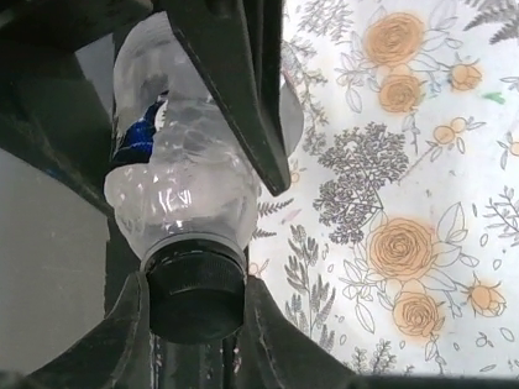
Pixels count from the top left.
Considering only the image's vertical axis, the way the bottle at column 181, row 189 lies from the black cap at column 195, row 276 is up.
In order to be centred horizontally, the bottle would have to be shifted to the right.
